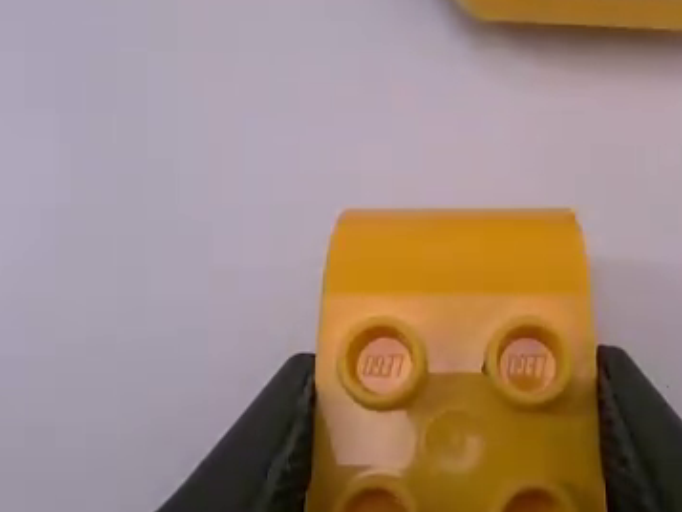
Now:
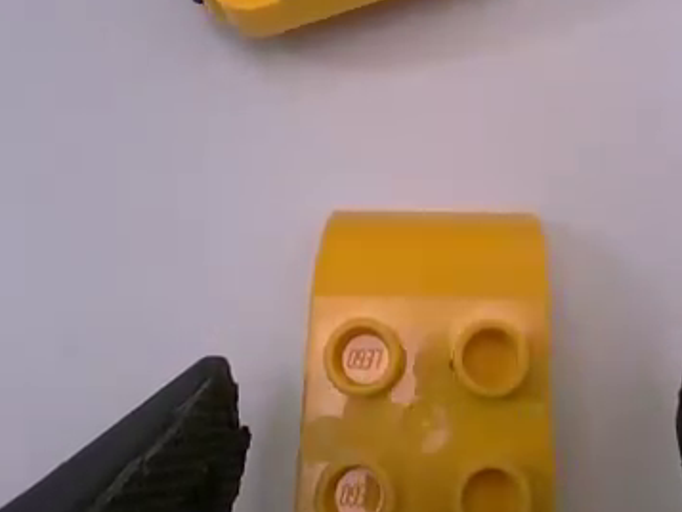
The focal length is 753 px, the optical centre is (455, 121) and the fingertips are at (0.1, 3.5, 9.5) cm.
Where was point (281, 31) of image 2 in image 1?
[504, 21]
